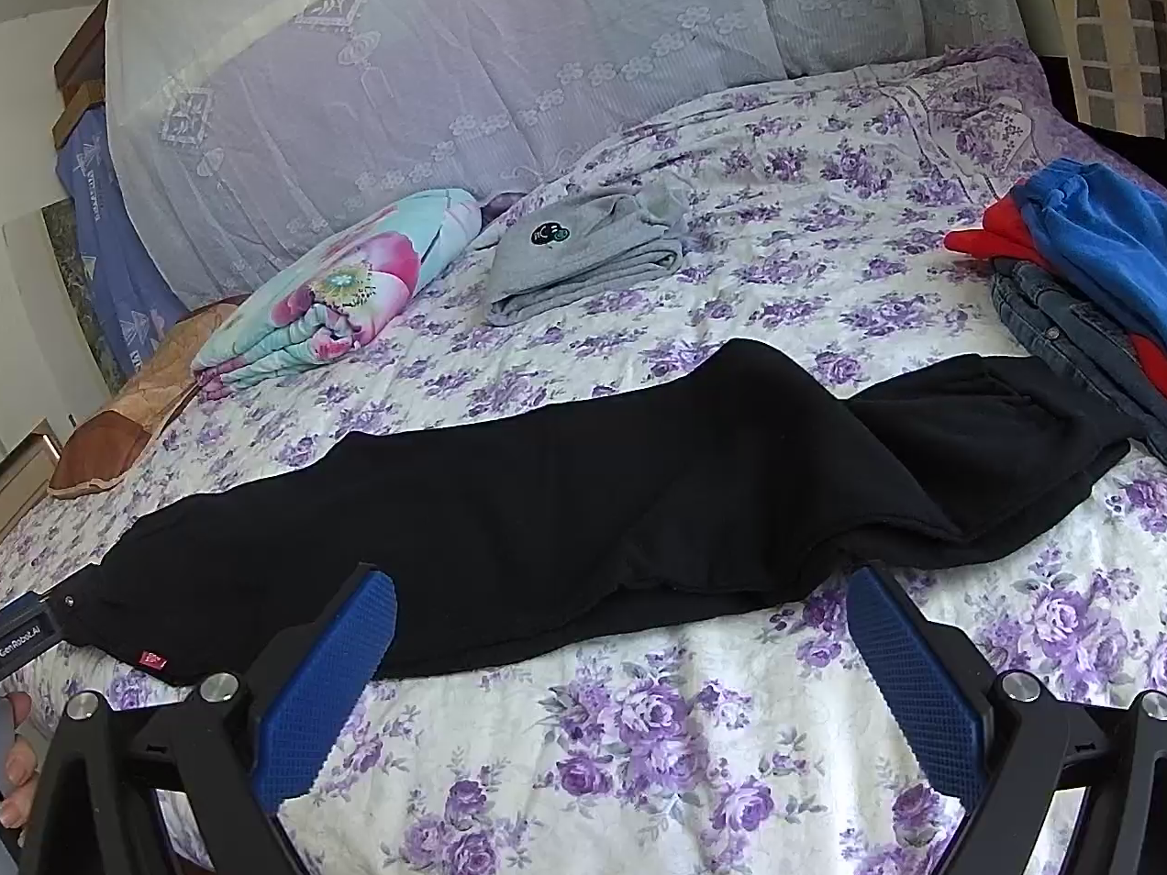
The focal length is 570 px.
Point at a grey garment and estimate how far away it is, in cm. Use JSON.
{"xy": [616, 238], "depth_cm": 61.3}
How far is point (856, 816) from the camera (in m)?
0.135
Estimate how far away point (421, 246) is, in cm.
81.0
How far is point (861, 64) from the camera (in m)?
0.720
